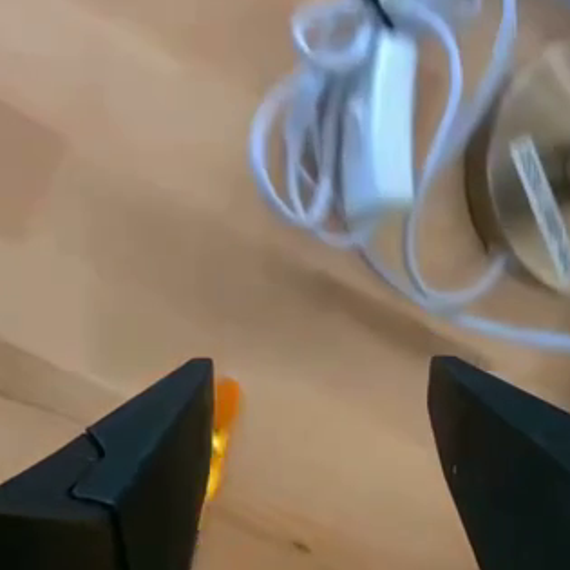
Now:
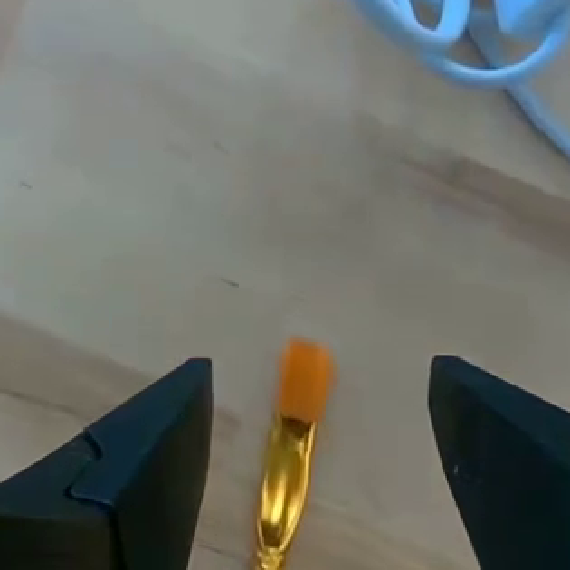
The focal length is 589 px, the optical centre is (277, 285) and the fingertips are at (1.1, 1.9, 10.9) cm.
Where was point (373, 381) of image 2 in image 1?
[267, 408]
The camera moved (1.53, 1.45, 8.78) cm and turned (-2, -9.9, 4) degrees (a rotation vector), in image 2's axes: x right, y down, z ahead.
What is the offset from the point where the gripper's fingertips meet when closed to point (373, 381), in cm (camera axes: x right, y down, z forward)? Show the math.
Same point in image 1: (267, 408)
Lens distortion: small
With the camera's turn undone = (267, 408) rotated by (2, 9.9, -4) degrees = (377, 385)
Parallax in x = 377 − 373 = 4 px, too small to triangulate
Depth by eye ≈ 13.9 cm
Right of the camera = (x − centre x) × depth ÷ focal length = (373 − 277) × 13.9 ÷ 589 = 2.3 cm
Down from the camera = (y − centre y) × depth ÷ focal length = (381 − 285) × 13.9 ÷ 589 = 2.3 cm
Offset = (right, down, depth) − fingertips = (2.3, 2.3, 13.9) − (1.1, 1.9, 10.9) = (1.2, 0.4, 3.0) cm
Is that point where the fingertips would close? no
